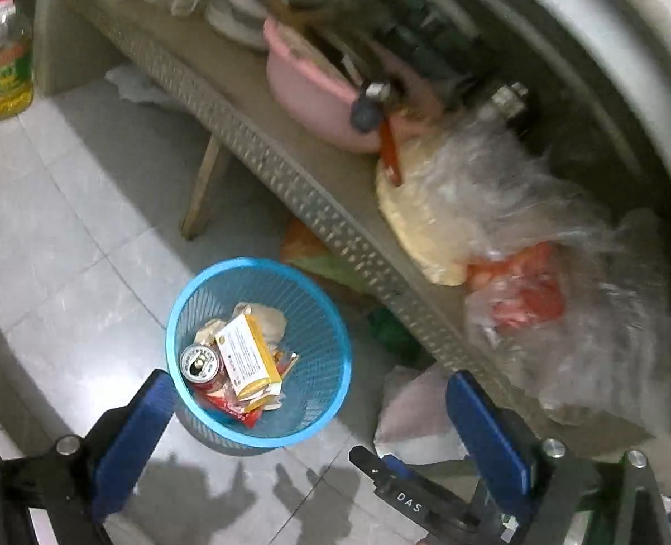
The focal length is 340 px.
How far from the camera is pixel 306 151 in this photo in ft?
1.240

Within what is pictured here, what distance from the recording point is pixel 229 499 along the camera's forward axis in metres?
0.458

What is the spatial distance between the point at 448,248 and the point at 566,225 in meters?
0.136

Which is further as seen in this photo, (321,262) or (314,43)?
(321,262)

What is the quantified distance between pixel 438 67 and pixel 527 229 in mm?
346

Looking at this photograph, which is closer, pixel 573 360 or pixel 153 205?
pixel 573 360

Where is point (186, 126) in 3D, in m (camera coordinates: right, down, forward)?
(-0.374, -0.378, 0.759)

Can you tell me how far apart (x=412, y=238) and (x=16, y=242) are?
0.687 m

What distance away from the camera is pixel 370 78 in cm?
33.8

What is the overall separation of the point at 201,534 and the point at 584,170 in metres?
0.909

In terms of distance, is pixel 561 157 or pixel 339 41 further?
pixel 561 157

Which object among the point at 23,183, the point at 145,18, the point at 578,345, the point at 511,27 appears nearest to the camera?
the point at 578,345

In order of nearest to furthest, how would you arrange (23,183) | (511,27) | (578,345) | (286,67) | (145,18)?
1. (578,345)
2. (286,67)
3. (145,18)
4. (511,27)
5. (23,183)

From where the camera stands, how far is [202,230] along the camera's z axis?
0.632 m

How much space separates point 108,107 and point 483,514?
40.53 inches

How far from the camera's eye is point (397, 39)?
466 mm

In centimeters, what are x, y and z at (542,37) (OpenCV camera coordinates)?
(36.8, -40.4, 40.6)

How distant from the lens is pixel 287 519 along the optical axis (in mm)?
486

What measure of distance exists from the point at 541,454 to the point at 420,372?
0.639 meters

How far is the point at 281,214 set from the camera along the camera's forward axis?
30.69 inches

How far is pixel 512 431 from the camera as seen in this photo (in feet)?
0.253

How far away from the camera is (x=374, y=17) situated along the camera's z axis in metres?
0.435

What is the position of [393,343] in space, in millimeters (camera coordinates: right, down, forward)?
(126, 153, 722)
